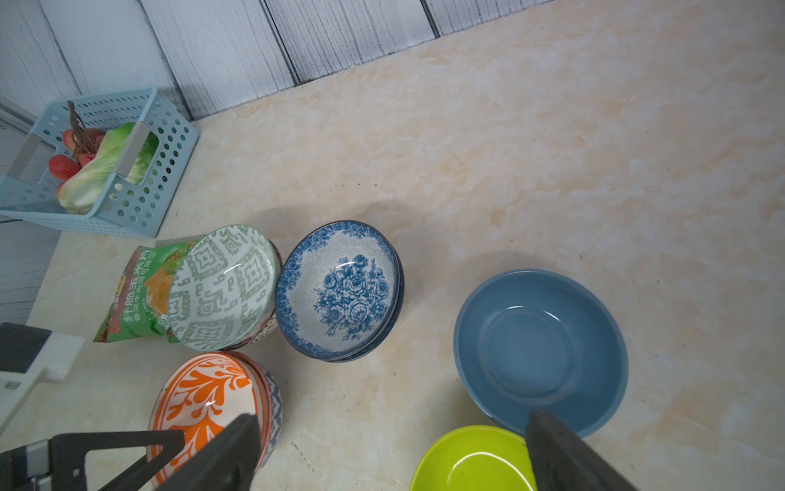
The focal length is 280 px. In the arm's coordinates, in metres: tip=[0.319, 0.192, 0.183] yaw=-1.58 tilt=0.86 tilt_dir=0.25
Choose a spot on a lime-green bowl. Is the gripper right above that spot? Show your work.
Lime-green bowl: pixel (472, 462)
Going straight down, the gripper lands at: (445, 385)
Offset right in the picture ≈ 0.018 m
Offset up in the picture ≈ -0.052 m
Picture right, in the arm's axes = (cos(yaw), sin(yaw)) = (cos(-1.58), sin(-1.58)) = (-0.009, -1.000)
Picture up, in the arm's axes = (-sin(yaw), cos(yaw)) = (1.000, -0.009)
Move = offset right * picture right + offset up * picture up = 0.018 * (-0.009, -1.000) + (-0.052) * (1.000, -0.009) = (-0.052, -0.018) m
Goal = tip + move = (0.319, 0.192) + (-0.052, -0.018) = (0.267, 0.174) m
Distance to move = sqrt((-0.052)^2 + (-0.018)^2) = 0.055 m
Lined up (within 0.02 m)? 0.055 >= 0.02, so no
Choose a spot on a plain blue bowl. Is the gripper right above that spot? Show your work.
Plain blue bowl: pixel (539, 348)
Going straight down, the gripper lands at: (445, 385)
Offset right in the picture ≈ 0.081 m
Offset up in the picture ≈ 0.029 m
Picture right, in the arm's axes = (cos(yaw), sin(yaw)) = (cos(-1.58), sin(-1.58)) = (-0.009, -1.000)
Picture up, in the arm's axes = (-sin(yaw), cos(yaw)) = (1.000, -0.009)
Move = offset right * picture right + offset up * picture up = 0.081 * (-0.009, -1.000) + 0.029 * (1.000, -0.009) = (0.028, -0.081) m
Goal = tip + move = (0.319, 0.192) + (0.028, -0.081) = (0.347, 0.111) m
Distance to move = sqrt(0.028^2 + (-0.081)^2) = 0.086 m
Lined up (within 0.02 m)? 0.086 >= 0.02, so no
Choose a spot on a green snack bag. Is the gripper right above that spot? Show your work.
Green snack bag: pixel (140, 293)
Going straight down, the gripper lands at: (445, 385)
Offset right in the picture ≈ -0.352 m
Offset up in the picture ≈ 0.088 m
Picture right, in the arm's axes = (cos(yaw), sin(yaw)) = (cos(-1.58), sin(-1.58)) = (-0.009, -1.000)
Picture up, in the arm's axes = (-sin(yaw), cos(yaw)) = (1.000, -0.009)
Move = offset right * picture right + offset up * picture up = -0.352 * (-0.009, -1.000) + 0.088 * (1.000, -0.009) = (0.091, 0.351) m
Goal = tip + move = (0.319, 0.192) + (0.091, 0.351) = (0.410, 0.543) m
Distance to move = sqrt(0.091^2 + 0.351^2) = 0.363 m
Lined up (within 0.02 m)? 0.363 >= 0.02, so no
